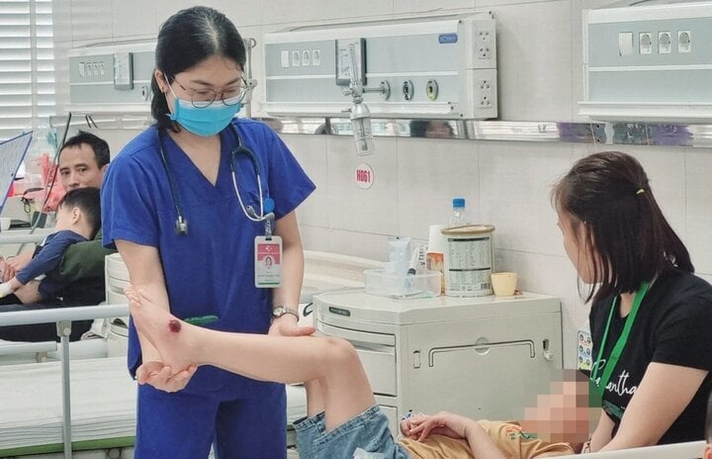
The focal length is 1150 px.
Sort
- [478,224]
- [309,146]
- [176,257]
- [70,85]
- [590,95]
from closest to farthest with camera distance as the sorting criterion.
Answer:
[176,257]
[590,95]
[478,224]
[309,146]
[70,85]

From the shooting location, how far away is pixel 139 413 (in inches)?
103

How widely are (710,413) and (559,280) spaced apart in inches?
73.6

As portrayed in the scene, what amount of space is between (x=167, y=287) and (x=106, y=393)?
1.36 m

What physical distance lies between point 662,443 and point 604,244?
0.44 meters

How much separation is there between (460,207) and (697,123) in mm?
1089

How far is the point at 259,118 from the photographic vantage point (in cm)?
517

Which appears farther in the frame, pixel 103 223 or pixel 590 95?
pixel 590 95

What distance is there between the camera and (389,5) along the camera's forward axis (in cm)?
443

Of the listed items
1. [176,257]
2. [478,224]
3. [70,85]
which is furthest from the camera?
[70,85]

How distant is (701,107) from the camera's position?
3.08m

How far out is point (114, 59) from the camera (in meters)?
5.89

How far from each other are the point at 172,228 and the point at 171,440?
1.55 feet

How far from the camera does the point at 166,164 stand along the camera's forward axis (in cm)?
255

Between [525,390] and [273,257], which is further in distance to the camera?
[525,390]

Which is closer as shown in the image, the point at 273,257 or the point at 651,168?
the point at 273,257

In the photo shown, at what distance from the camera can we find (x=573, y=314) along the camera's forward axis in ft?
12.6

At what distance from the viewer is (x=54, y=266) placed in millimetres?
4719

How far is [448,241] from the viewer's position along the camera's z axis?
3936 mm

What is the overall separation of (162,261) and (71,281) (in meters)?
2.37

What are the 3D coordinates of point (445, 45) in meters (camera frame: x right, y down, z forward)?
(0.30, -0.62, 3.93)

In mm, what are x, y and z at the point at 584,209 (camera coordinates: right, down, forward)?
(504, -45, 2543)

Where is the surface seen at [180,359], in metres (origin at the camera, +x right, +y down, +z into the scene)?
(-0.36, 0.27, 2.39)
